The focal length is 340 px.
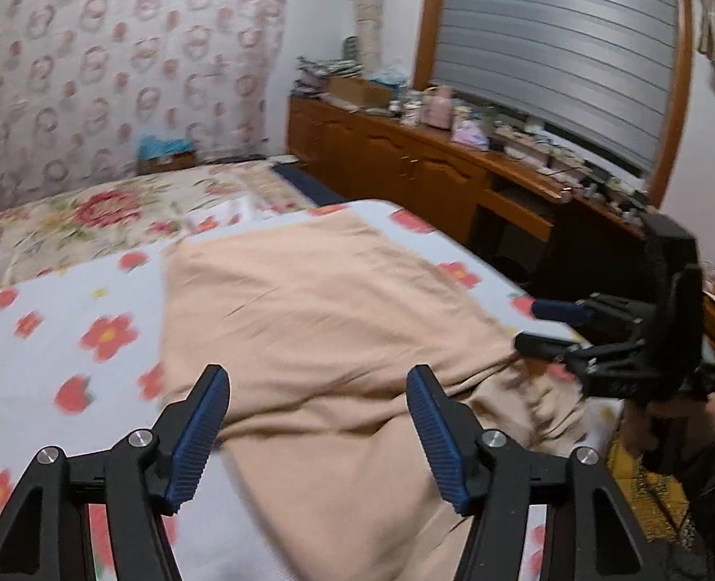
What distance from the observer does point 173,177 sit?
1.18 m

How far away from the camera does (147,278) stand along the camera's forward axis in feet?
0.99

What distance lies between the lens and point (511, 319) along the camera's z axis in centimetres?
34.9

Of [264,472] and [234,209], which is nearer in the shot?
[264,472]

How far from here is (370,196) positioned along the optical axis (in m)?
1.78

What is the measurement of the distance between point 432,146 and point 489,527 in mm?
1527

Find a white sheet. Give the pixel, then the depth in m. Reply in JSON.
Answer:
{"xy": [50, 337], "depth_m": 0.209}

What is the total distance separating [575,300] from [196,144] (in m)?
2.08

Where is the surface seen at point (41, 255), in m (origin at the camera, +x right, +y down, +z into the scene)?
(-0.904, -0.103, 0.668)

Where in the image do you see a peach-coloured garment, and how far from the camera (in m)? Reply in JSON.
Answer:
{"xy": [326, 326], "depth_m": 0.279}

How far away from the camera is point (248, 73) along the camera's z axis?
5.662 feet

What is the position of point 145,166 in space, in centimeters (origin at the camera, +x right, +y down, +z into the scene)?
(-113.9, -68.5, 151.6)

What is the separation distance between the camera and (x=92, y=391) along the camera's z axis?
0.19 m

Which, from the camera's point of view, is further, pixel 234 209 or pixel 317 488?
pixel 234 209

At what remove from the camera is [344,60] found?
2.00 m

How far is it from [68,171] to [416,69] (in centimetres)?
211.6

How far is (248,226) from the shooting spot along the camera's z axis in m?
0.41

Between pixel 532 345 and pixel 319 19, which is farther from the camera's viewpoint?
pixel 319 19

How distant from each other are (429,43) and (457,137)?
0.78 m
